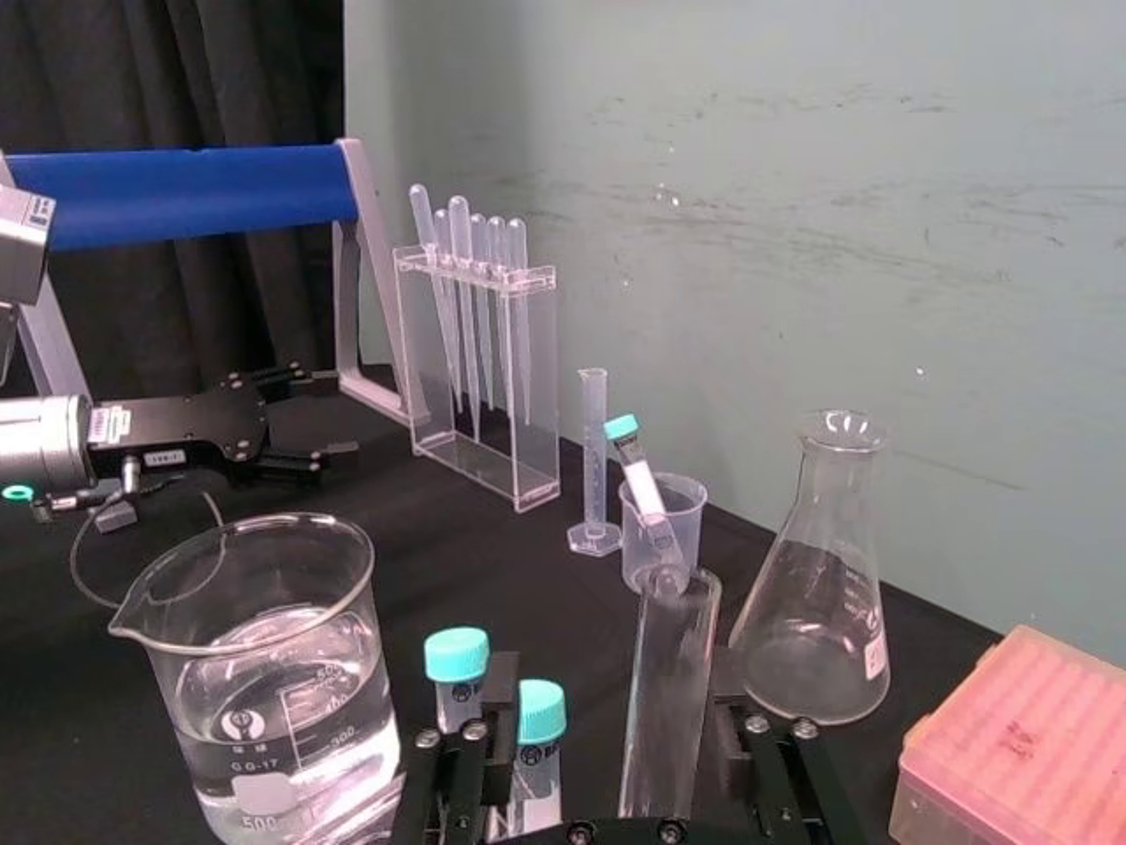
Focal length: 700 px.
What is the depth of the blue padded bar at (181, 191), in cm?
55.3
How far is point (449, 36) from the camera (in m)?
1.07
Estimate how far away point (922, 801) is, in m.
0.27
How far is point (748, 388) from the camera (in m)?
0.82
